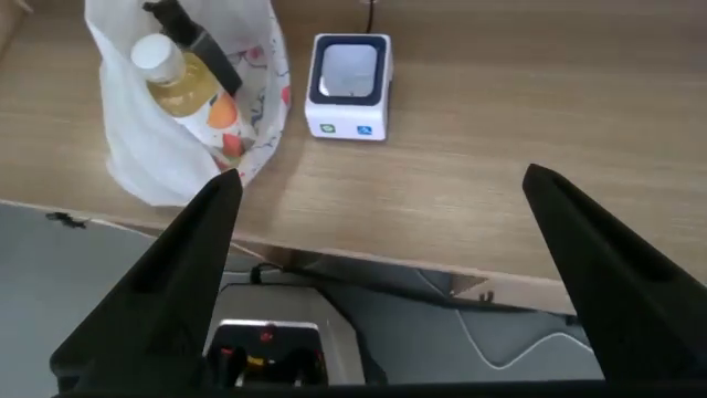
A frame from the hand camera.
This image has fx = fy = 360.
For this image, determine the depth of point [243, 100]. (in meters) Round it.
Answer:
About 0.45 m.
